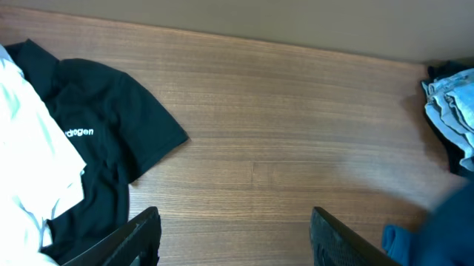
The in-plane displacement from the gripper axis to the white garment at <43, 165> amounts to 11.6 inches to the left and 5.1 inches down.
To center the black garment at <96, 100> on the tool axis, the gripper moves 9.6 inches to the left and 2.3 inches down.
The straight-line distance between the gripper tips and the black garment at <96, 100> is 16.2 inches.
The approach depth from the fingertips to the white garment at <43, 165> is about 9.1 inches.
